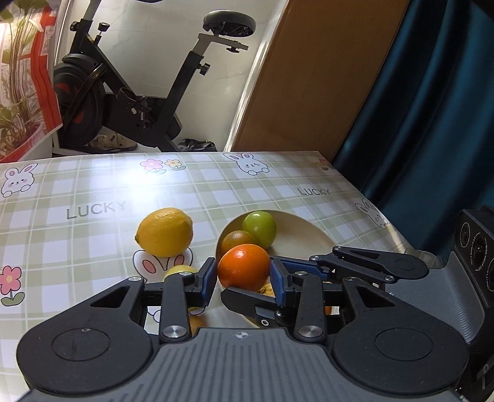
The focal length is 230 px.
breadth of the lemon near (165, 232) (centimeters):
5.5
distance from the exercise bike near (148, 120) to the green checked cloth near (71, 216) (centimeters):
78.2
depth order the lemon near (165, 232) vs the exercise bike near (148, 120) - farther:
exercise bike
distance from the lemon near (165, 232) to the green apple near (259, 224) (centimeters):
11.5
